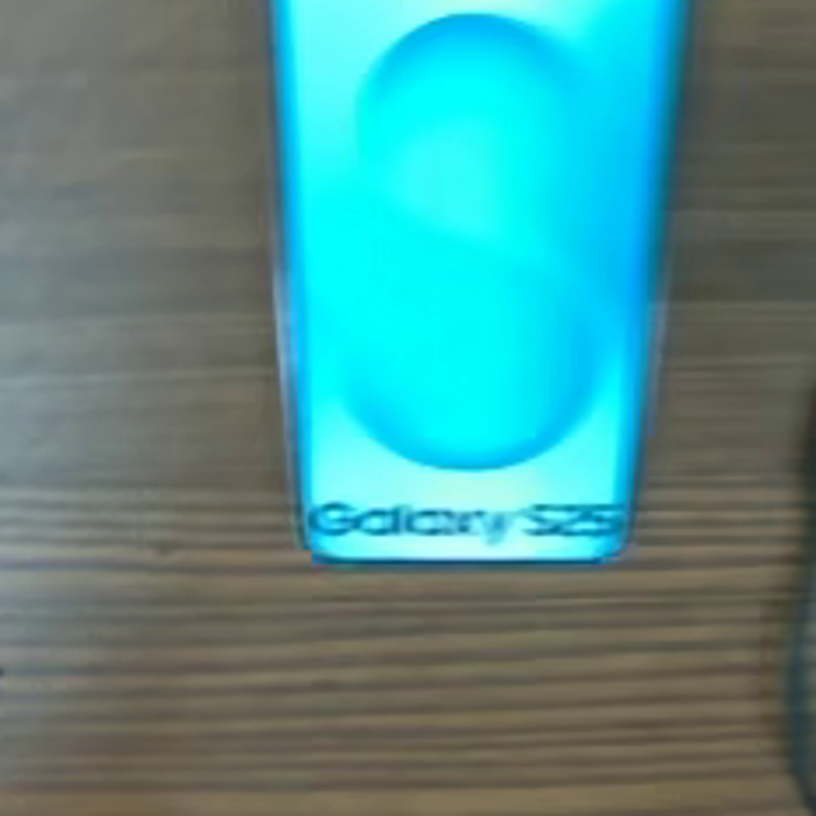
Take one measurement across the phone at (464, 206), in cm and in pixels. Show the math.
Actual size ~ 7.0 cm
Edges: (278, 206), (663, 206)
Size in pixels = 663 - 278 = 385 px
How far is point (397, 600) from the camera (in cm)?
25.8
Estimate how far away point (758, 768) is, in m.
0.293
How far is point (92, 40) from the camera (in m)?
0.195
